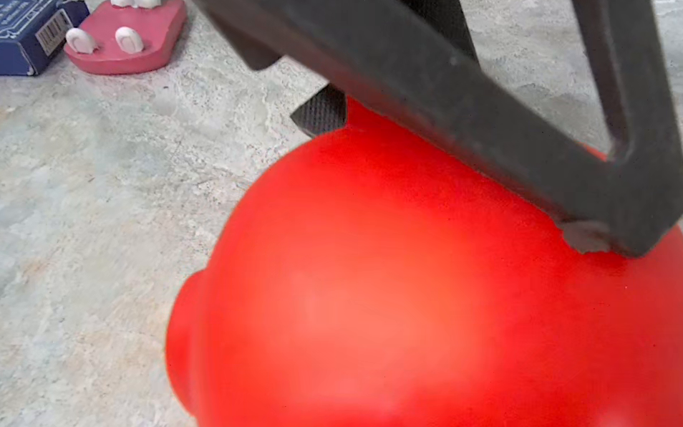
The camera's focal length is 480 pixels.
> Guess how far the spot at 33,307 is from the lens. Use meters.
It's 0.215 m away.
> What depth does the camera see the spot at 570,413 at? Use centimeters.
7.0 cm from the camera.
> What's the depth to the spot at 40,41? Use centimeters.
I'd say 33.7 cm.
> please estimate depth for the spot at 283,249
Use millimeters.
91 mm from the camera.
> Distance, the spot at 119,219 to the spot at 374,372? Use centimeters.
Estimated: 19.2 cm.
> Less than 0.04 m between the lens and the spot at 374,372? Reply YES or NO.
NO
